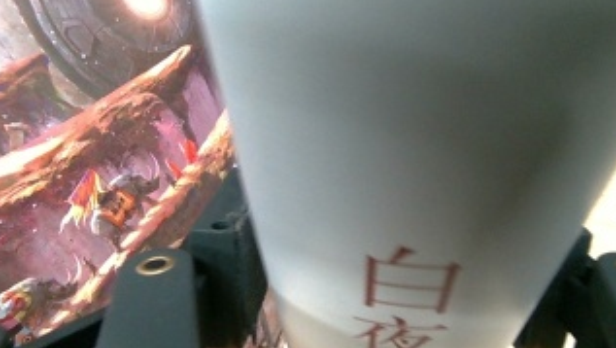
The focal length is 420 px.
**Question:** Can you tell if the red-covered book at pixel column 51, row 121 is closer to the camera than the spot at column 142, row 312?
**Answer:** nope

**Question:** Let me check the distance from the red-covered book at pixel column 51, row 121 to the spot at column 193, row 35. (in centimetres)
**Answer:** Best guess: 7.6 centimetres.

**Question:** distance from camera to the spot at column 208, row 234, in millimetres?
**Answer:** The depth is 78 millimetres.

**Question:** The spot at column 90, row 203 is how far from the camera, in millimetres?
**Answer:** 167 millimetres.

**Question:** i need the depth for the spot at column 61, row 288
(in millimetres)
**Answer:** About 159 millimetres.

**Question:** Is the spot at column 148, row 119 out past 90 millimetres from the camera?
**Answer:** yep

